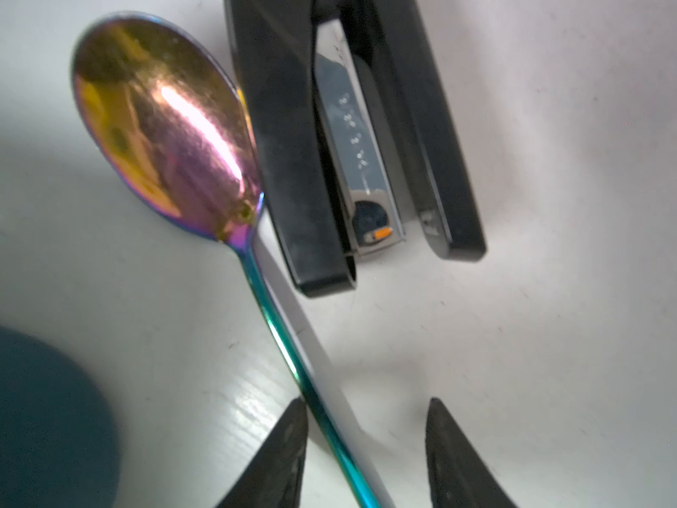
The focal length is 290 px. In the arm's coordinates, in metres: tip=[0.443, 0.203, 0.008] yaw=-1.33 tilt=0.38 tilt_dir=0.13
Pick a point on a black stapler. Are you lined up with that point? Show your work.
Black stapler: pixel (334, 64)
Where the gripper would land: (359, 413)
Error right in the image ≈ -0.007 m
Error up in the image ≈ 0.093 m
Image right, in the arm's axes = (cos(yaw), sin(yaw)) = (cos(-1.33), sin(-1.33)) = (0.238, -0.971)
Image up, in the arm's axes = (-sin(yaw), cos(yaw)) = (0.971, 0.238)
Move = error right × image right + error up × image up = -0.007 × (0.238, -0.971) + 0.093 × (0.971, 0.238) = (0.089, 0.029) m
Target = tip + move = (0.443, 0.203) + (0.089, 0.029) = (0.532, 0.232) m
Length of the move = √(0.089² + 0.029²) = 0.094 m
Lined up (within 0.02 m)? 0.094 ≥ 0.02, so no
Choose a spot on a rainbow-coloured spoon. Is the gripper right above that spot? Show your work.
Rainbow-coloured spoon: pixel (159, 104)
Where the gripper would land: (359, 413)
Error right in the image ≈ -0.051 m
Error up in the image ≈ 0.086 m
Image right, in the arm's axes = (cos(yaw), sin(yaw)) = (cos(-1.33), sin(-1.33)) = (0.238, -0.971)
Image up, in the arm's axes = (-sin(yaw), cos(yaw)) = (0.971, 0.238)
Move = error right × image right + error up × image up = -0.051 × (0.238, -0.971) + 0.086 × (0.971, 0.238) = (0.071, 0.070) m
Target = tip + move = (0.443, 0.203) + (0.071, 0.070) = (0.514, 0.273) m
Length of the move = √(0.071² + 0.070²) = 0.100 m
Lined up (within 0.02 m)? 0.100 ≥ 0.02, so no
